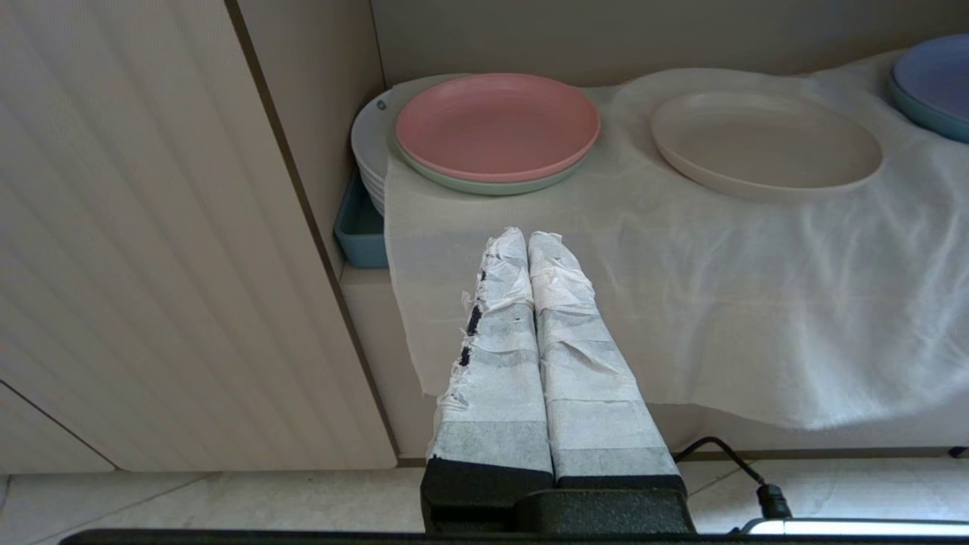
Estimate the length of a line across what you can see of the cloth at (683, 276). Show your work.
Real size ≈ 37.5 cm
Opposite edges: (667, 70), (693, 403)
Size in the image = √((693 - 667)² + (403 - 70)²) = 334 px
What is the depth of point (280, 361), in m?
0.512
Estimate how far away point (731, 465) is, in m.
0.708
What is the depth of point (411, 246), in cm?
43.5
